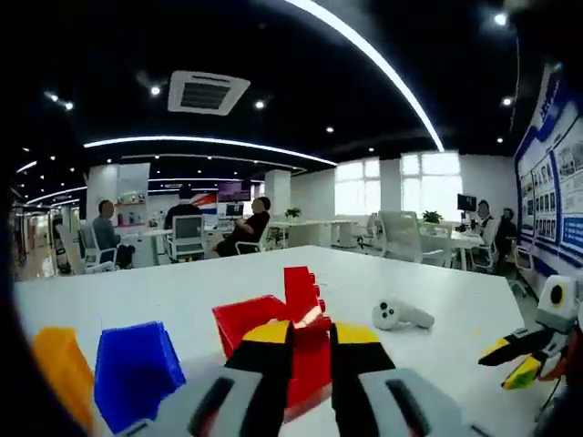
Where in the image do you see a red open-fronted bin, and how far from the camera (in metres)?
[244,321], 0.281 metres

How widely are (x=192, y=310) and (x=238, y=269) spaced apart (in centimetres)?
35.5

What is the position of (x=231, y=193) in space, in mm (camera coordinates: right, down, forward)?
(-1225, -705, 3001)

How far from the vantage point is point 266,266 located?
30.80 inches

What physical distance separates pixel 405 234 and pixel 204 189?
545.5 cm

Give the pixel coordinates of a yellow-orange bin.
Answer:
(62,369)

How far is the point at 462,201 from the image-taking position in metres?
3.104

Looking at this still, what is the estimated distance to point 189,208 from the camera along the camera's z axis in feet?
7.224

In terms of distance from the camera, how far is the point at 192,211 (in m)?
2.224

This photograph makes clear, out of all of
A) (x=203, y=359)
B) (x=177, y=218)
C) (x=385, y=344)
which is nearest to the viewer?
(x=203, y=359)

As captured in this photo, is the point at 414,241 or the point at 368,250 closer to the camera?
the point at 414,241

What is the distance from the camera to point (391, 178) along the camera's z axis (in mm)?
4418

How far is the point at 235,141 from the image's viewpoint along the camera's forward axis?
3375mm

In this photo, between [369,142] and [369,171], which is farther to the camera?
[369,171]

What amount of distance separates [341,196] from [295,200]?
5.509ft

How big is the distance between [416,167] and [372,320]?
479.5 centimetres

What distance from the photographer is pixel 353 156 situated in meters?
4.878

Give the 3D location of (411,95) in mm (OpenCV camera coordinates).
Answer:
(1366, -1809, 1691)

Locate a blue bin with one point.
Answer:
(135, 369)

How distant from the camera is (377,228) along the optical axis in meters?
3.895
